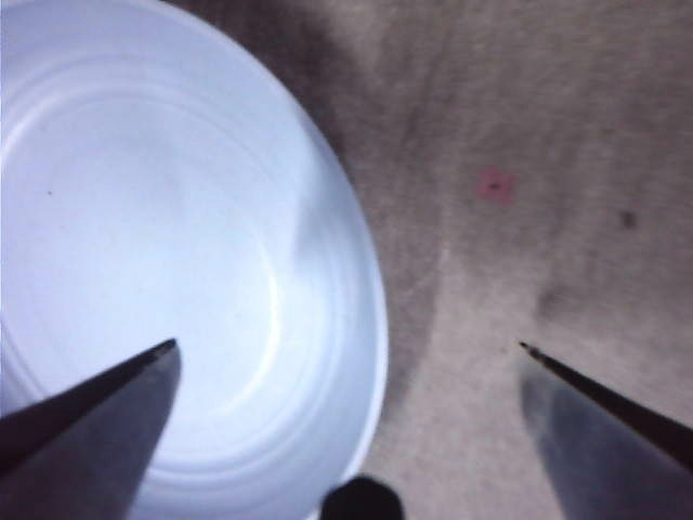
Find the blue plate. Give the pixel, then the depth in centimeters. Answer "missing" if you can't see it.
162,218, 18 cm

